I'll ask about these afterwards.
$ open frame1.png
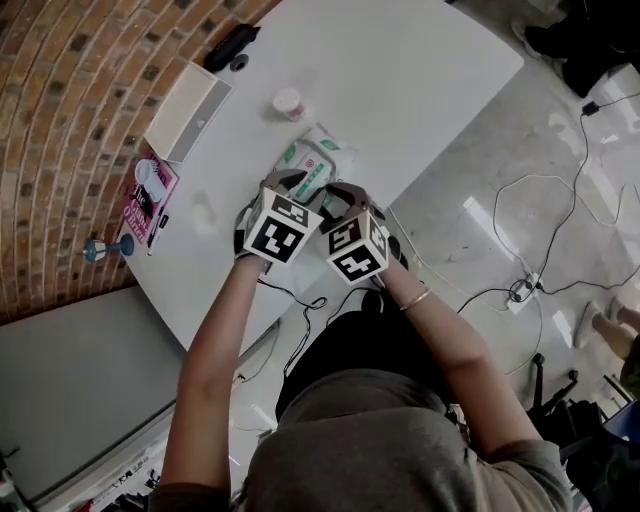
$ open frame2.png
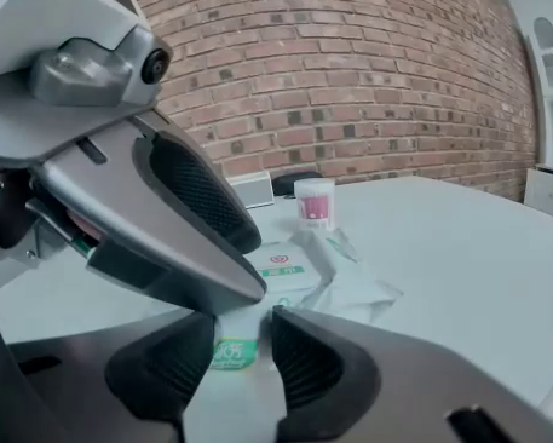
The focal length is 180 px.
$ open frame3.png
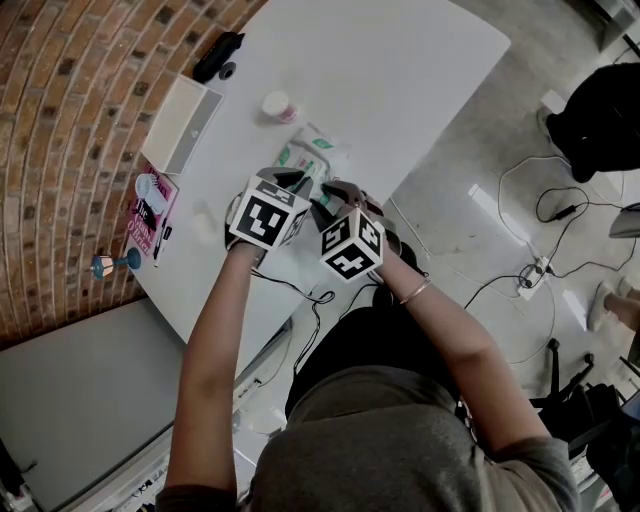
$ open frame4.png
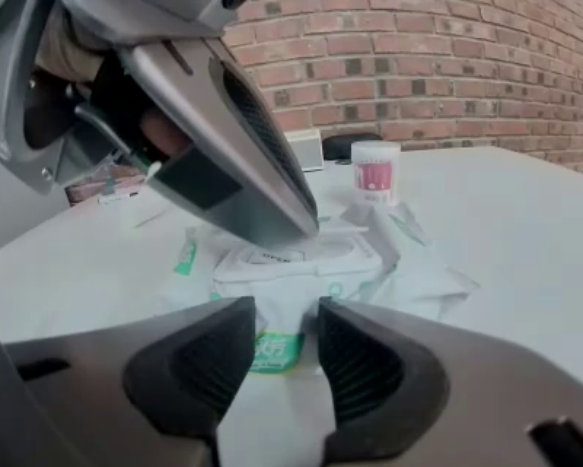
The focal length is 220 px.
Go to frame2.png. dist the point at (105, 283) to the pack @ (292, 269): 26.2 centimeters.
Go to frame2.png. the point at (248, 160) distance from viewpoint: 54.6 centimeters.
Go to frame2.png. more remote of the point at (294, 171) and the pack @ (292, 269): The point at (294, 171).
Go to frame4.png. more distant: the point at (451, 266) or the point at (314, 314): The point at (451, 266).
